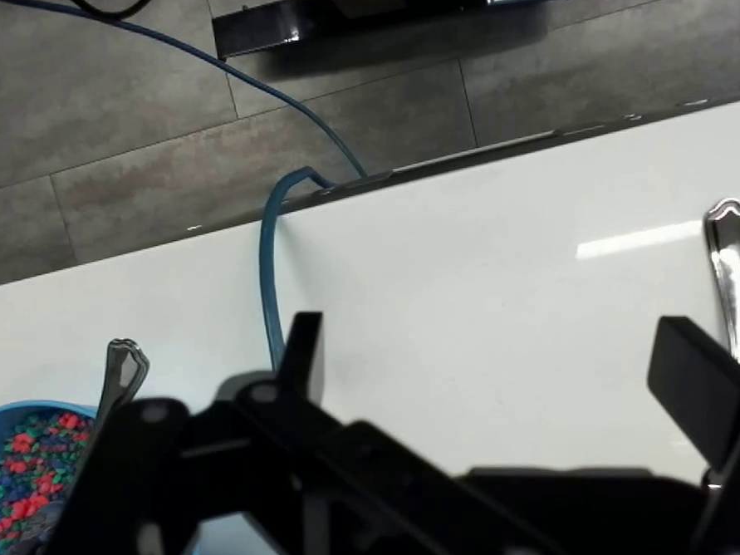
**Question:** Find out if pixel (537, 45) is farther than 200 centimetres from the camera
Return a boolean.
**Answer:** False

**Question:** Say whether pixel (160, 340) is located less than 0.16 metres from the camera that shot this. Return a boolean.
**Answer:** False

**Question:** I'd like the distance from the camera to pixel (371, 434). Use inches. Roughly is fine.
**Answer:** Pixel (371, 434) sits about 4 inches away.

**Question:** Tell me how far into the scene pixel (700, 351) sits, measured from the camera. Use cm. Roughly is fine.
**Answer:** The depth is 14 centimetres.

